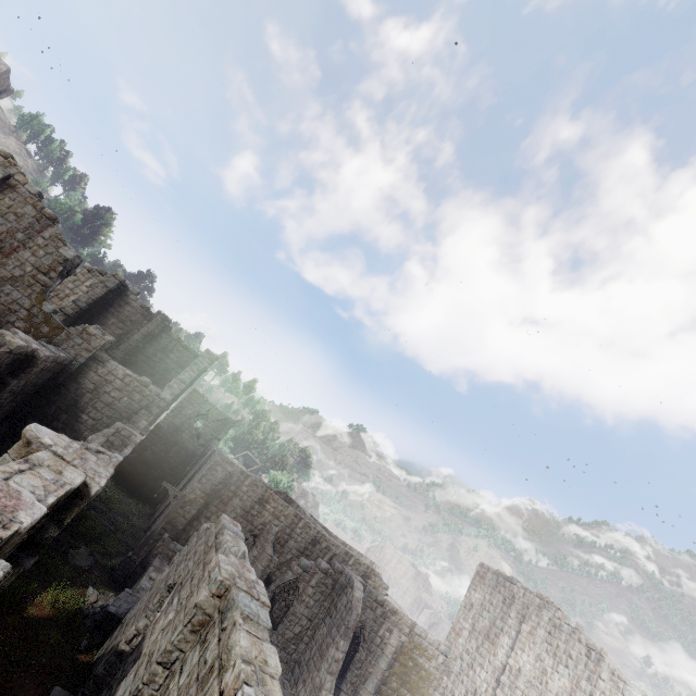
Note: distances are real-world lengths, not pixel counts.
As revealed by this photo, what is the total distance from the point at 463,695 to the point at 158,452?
101 feet

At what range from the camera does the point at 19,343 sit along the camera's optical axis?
488 inches

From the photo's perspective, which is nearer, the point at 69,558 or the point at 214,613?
the point at 214,613

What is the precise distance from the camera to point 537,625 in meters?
20.5

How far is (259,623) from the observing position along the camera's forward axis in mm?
6141

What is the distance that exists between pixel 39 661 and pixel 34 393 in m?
11.9

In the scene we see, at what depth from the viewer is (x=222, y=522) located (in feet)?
38.1

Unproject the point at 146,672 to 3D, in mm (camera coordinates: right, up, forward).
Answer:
(-3691, -5939, 6367)

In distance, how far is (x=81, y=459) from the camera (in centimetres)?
648

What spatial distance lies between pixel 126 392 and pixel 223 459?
7706 millimetres

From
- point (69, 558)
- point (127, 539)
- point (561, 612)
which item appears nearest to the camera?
point (69, 558)

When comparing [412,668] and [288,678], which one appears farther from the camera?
[412,668]

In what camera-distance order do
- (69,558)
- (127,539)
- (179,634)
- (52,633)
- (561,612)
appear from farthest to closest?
(127,539)
(561,612)
(69,558)
(52,633)
(179,634)

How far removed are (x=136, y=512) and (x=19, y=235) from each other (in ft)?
70.9

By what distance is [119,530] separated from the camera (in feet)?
73.8

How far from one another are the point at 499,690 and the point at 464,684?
2938 mm

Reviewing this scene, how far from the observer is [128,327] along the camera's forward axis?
28.3 m

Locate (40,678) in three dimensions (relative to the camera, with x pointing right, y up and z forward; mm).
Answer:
(-9159, -9840, 10375)

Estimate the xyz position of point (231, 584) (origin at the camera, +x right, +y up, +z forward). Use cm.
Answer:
(-235, -475, 699)

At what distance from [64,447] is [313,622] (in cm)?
2036

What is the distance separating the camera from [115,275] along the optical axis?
27.4 metres

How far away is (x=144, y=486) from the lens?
33250 millimetres

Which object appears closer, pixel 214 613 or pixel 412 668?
pixel 214 613
